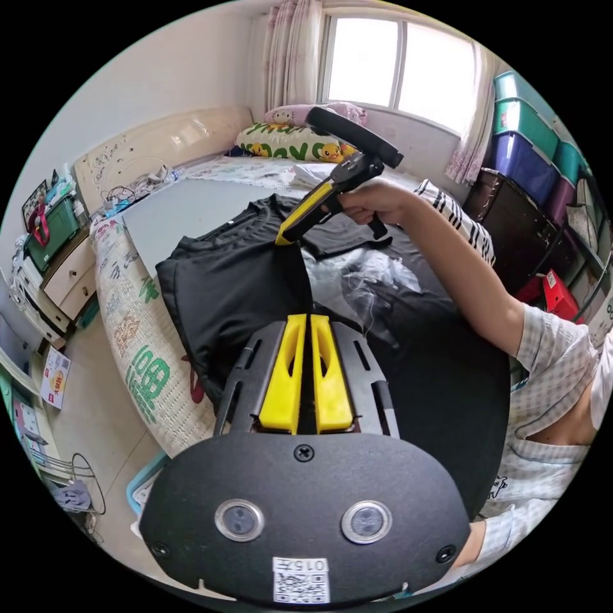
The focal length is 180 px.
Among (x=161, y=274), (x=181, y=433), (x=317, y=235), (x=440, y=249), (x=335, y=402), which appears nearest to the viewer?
(x=335, y=402)

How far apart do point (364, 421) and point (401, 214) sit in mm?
257

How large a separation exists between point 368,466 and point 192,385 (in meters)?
0.236

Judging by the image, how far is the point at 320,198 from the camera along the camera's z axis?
0.687ft

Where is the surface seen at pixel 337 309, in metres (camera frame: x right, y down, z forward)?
(0.043, -0.004, 0.262)

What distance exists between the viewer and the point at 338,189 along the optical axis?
7.60 inches

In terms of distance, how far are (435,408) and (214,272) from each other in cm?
39.4

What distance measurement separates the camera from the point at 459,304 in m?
0.234

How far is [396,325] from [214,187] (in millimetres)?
895

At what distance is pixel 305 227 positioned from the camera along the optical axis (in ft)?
0.790

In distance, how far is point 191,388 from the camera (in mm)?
193

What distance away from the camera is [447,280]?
0.225 m

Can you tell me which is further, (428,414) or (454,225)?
(454,225)

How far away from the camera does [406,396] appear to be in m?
0.191

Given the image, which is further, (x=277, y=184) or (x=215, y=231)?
(x=277, y=184)

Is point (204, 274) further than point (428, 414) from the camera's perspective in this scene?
Yes

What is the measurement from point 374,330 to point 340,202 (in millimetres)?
180

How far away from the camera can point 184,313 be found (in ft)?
0.736

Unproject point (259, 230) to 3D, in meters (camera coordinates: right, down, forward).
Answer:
(-0.111, -0.187, 0.376)

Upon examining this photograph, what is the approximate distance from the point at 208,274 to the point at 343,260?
243mm

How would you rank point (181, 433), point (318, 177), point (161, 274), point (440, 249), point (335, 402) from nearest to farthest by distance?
point (335, 402)
point (181, 433)
point (440, 249)
point (161, 274)
point (318, 177)

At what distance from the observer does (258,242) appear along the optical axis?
1.144 ft

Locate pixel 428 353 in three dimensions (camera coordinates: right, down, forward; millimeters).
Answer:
(176, 60, 224)
